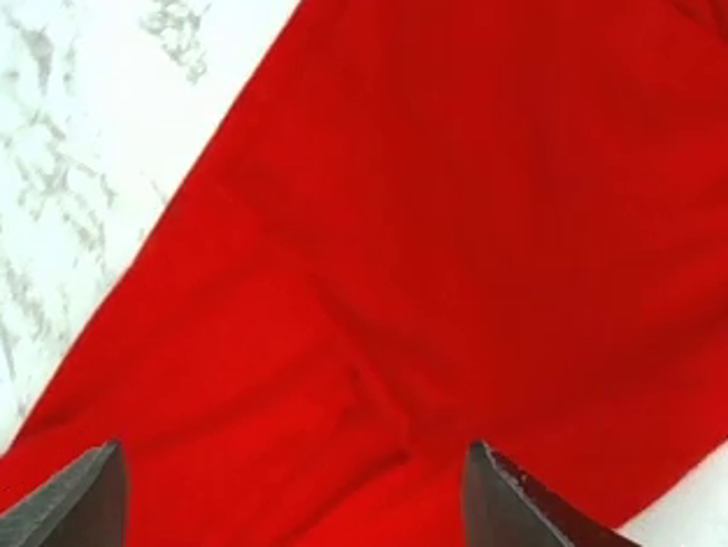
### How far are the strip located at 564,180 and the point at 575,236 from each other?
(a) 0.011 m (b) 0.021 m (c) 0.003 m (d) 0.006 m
(b) 0.021 m

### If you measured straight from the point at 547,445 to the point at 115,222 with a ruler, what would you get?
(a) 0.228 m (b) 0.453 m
(a) 0.228 m

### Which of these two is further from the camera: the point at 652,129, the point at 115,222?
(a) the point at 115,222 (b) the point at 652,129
(a) the point at 115,222

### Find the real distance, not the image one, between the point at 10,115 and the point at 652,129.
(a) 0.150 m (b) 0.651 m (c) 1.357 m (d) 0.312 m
(d) 0.312 m

